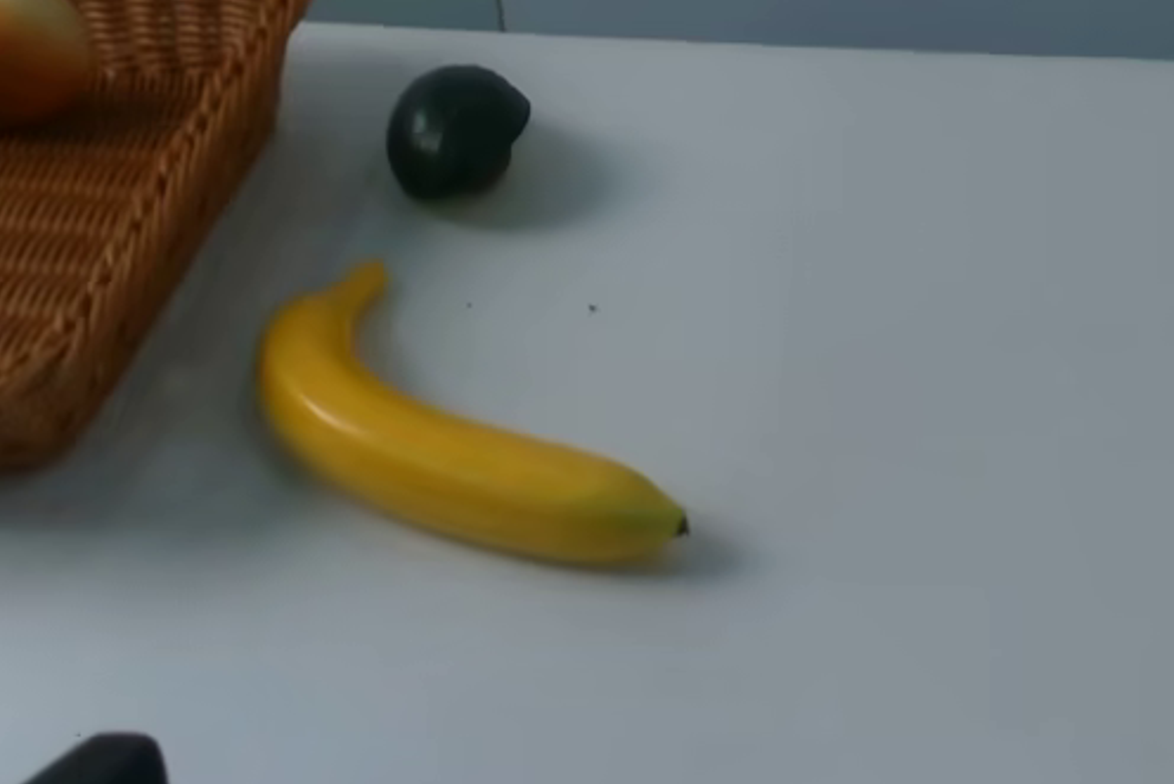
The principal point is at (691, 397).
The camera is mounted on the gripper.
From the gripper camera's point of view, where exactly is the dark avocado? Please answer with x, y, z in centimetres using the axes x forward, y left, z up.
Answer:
(57.5, 9.4, 10.6)
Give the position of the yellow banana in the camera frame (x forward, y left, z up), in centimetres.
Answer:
(45.4, 7.7, -1.5)
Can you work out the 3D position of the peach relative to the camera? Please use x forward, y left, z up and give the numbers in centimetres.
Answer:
(59.4, 27.9, 14.6)
